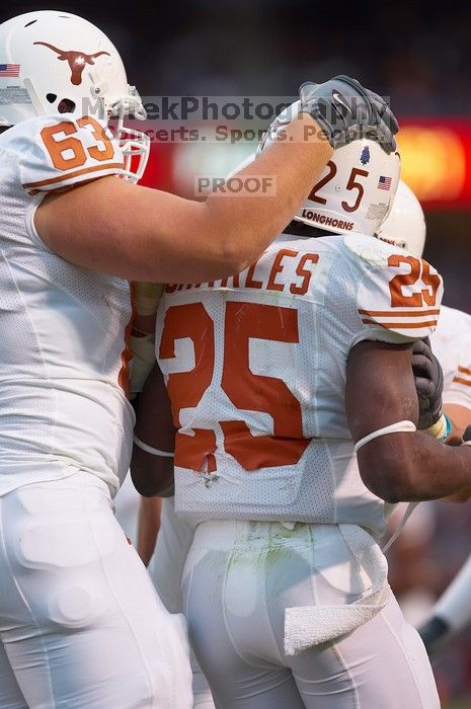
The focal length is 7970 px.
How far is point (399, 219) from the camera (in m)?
14.840
